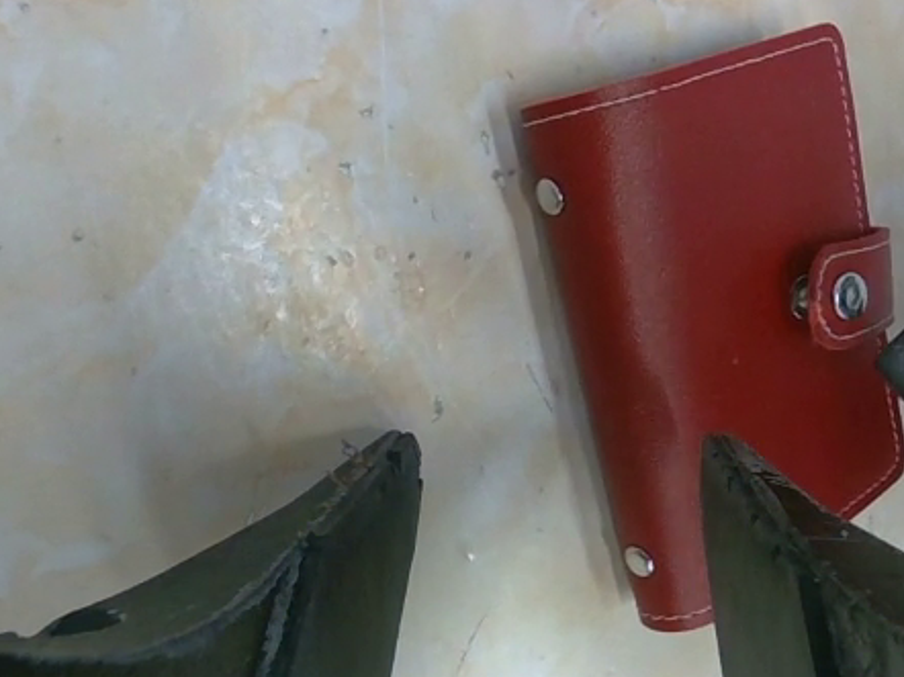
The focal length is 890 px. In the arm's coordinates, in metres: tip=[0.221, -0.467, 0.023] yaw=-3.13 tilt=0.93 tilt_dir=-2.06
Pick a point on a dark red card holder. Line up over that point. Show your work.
Dark red card holder: pixel (718, 248)
Going straight down, the gripper lands at: (494, 436)
Gap right in the picture ≈ 0.038 m
Gap up in the picture ≈ 0.036 m
Picture right, in the arm's axes = (cos(yaw), sin(yaw)) = (cos(-3.13), sin(-3.13)) = (-1.000, -0.012)
Picture up, in the arm's axes = (-sin(yaw), cos(yaw)) = (0.012, -1.000)
Move = gap right × picture right + gap up × picture up = 0.038 × (-1.000, -0.012) + 0.036 × (0.012, -1.000) = (-0.038, -0.036) m
Target = tip + move = (0.221, -0.467) + (-0.038, -0.036) = (0.183, -0.503) m
Length of the move = √((-0.038)² + (-0.036)²) = 0.052 m
Lined up before moving (within 0.02 m)? 0.052 ≥ 0.02, so no
